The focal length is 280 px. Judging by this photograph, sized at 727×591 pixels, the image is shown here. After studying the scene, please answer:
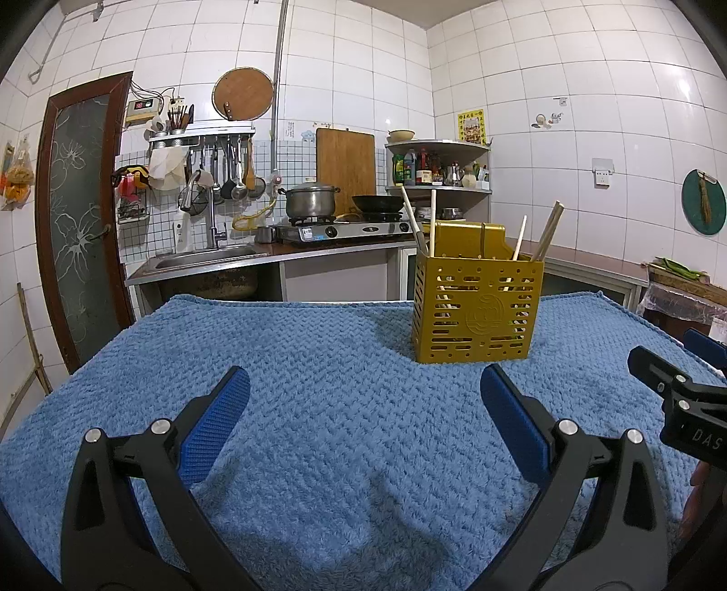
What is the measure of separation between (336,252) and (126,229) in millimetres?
1151

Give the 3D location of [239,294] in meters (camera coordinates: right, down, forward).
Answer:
(-0.494, 0.019, 1.048)

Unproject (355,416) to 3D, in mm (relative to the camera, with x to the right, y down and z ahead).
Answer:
(-7, 114, 236)

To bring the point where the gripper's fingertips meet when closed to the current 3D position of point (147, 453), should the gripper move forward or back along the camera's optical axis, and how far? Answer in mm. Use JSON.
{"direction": "back", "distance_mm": 85}

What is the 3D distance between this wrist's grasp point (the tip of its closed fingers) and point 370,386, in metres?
0.164

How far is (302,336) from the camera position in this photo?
38.9 centimetres

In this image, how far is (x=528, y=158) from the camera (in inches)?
56.02

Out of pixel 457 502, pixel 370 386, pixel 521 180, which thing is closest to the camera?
pixel 457 502

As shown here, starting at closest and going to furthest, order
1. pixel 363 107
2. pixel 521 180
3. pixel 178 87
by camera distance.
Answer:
pixel 178 87 → pixel 521 180 → pixel 363 107

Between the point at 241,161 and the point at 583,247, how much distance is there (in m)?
1.975

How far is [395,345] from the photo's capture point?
1.191 ft

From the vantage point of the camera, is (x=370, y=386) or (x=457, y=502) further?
(x=370, y=386)

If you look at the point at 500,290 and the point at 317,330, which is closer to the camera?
the point at 500,290

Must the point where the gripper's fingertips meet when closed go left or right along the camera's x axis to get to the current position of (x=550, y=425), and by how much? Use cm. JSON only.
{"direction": "right", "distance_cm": 5.3}

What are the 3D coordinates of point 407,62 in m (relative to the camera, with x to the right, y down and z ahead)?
(0.365, -1.844, 1.707)

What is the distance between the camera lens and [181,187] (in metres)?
1.178

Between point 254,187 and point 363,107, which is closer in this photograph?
point 254,187

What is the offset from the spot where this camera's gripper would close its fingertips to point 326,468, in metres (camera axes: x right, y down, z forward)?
(-0.027, 0.099, 0.048)

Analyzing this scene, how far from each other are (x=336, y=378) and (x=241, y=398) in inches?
8.17

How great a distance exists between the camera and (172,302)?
0.474 meters

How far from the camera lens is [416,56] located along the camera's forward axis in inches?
67.99

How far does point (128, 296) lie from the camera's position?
112.8 centimetres

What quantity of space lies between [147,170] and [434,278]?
55.04 inches

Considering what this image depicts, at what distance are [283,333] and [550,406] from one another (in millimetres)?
359

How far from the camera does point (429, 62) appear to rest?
1.810m

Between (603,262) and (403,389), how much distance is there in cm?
126.1

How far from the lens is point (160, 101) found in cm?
93.0
